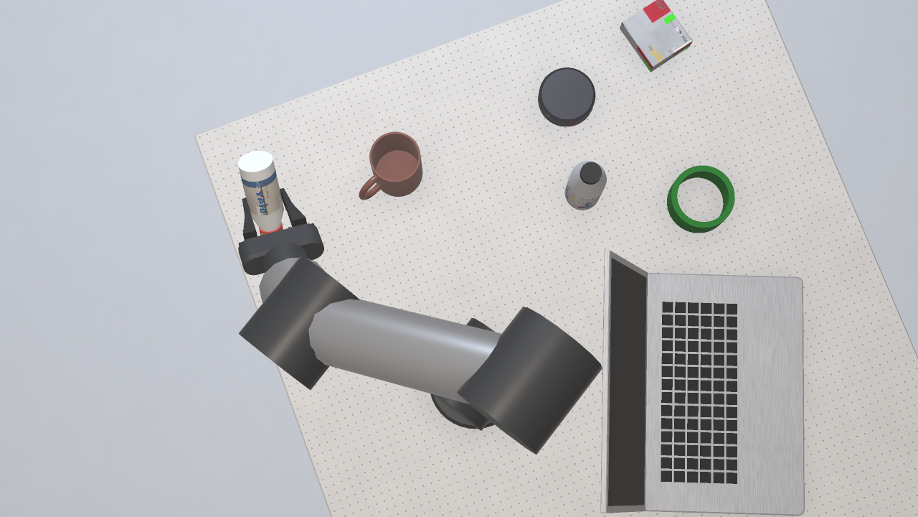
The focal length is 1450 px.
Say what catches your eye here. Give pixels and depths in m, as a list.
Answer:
- bottle (262, 190): 1.796 m
- laptop (701, 393): 2.129 m

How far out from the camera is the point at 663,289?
2.15 m

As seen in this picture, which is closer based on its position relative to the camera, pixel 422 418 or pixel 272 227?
pixel 272 227

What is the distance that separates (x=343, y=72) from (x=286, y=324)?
1.59 meters

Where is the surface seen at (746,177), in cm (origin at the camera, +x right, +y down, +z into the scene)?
(43.4, -12.2, 219.0)

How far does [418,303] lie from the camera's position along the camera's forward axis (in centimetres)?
216.2

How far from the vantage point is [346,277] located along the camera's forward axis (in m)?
2.17

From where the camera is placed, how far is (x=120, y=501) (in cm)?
297.9

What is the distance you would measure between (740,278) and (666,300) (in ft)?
0.38

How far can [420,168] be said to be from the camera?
2.12 metres

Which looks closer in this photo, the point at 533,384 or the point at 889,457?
the point at 533,384

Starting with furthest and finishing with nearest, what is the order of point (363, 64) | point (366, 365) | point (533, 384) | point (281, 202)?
point (363, 64) → point (281, 202) → point (366, 365) → point (533, 384)

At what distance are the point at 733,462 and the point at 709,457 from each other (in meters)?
0.04

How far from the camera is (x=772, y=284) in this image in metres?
2.15

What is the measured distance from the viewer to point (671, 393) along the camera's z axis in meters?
2.13

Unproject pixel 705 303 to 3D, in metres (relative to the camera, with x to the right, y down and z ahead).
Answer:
(0.364, 0.066, 2.149)

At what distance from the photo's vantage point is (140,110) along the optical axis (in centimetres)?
310.1

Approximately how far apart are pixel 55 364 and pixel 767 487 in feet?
5.18
